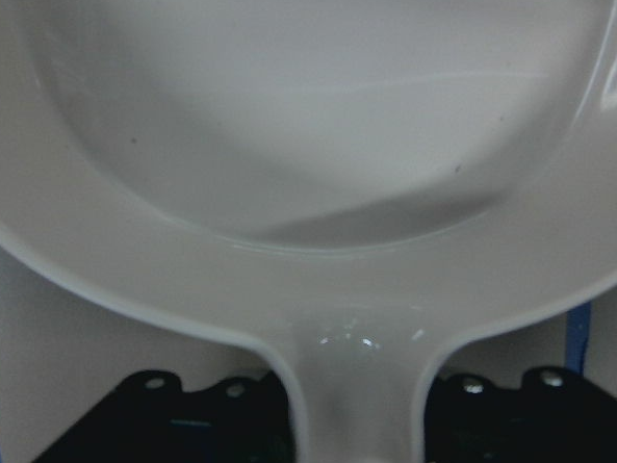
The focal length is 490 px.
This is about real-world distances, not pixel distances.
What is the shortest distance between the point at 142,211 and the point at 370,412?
0.337 feet

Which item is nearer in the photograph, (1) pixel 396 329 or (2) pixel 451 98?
(1) pixel 396 329

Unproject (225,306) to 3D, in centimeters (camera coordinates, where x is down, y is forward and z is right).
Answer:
(2.3, 14.9, -2.5)

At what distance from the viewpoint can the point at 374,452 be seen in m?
0.12

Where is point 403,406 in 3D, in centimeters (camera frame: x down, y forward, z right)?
(4.4, 12.3, 2.4)

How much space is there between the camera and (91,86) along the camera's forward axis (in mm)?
165

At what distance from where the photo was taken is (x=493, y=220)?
0.595 feet

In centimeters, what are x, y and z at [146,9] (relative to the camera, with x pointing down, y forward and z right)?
(-7.5, 16.3, -5.5)

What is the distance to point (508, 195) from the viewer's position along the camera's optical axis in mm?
184

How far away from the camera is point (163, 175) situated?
6.80 inches

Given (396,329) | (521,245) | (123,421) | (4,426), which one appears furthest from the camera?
(4,426)

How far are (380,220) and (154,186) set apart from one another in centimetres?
8.3

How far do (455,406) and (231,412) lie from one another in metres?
0.05

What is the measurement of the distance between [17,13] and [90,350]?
0.12m

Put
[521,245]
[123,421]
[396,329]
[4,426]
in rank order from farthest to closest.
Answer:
[4,426] > [521,245] > [396,329] > [123,421]

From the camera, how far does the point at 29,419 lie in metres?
0.19

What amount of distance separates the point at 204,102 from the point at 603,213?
0.14m

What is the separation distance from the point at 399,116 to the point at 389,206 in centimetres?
3.3

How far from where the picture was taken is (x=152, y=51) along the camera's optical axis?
0.17 meters

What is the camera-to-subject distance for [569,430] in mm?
101

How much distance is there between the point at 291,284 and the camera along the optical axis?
16.4 centimetres

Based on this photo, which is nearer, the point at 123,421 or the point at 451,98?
the point at 123,421

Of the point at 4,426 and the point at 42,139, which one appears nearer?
the point at 42,139
